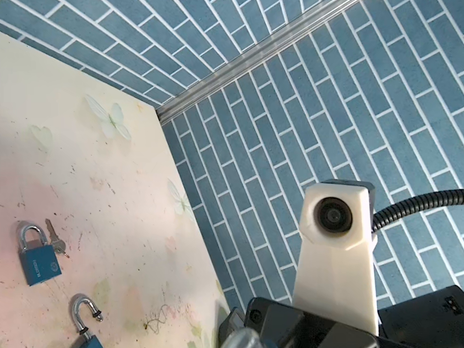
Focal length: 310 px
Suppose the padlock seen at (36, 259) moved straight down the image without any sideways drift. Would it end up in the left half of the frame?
yes
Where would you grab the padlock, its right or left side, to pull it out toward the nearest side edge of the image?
left
